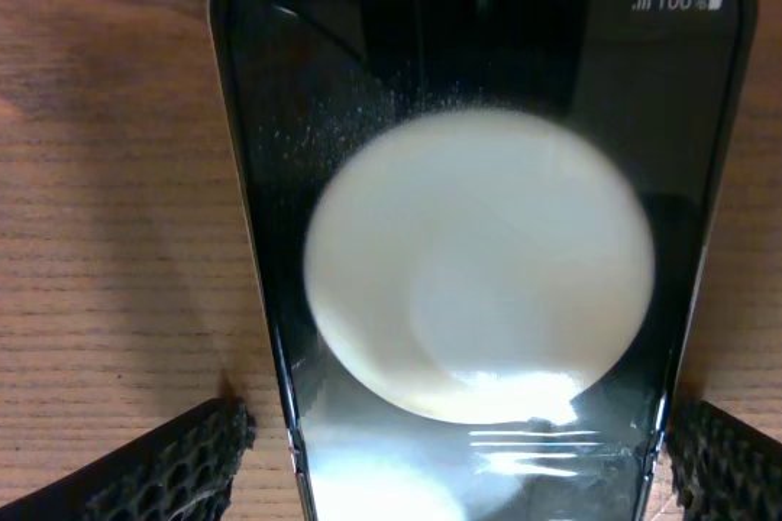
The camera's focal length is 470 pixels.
Operator question: how far should I jog the arm left/right and up/down to center on the phone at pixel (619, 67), in cm? -> 2.4 right, 6.8 up
